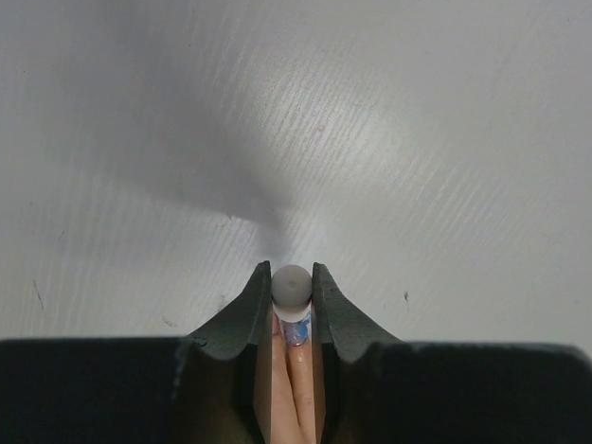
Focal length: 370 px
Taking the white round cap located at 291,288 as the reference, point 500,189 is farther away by 0.058 m.
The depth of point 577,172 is 0.191 m.
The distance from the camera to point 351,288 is 0.199 m.
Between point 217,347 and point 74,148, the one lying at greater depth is point 74,148.
